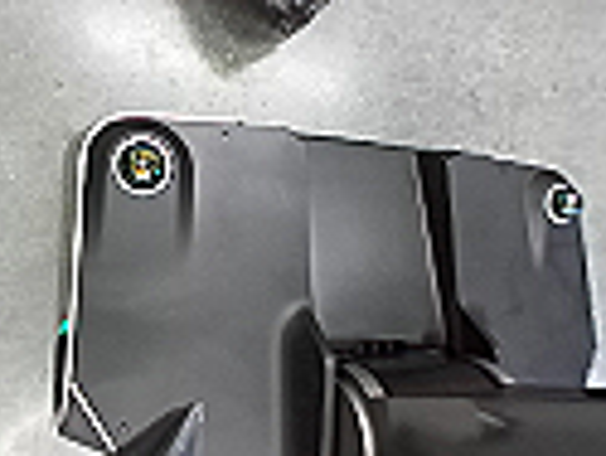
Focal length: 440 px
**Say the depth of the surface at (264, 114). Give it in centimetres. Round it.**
Roughly 76 centimetres.

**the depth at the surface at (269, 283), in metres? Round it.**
Roughly 0.44 metres.

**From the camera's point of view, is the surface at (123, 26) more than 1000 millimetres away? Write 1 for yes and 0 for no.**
0

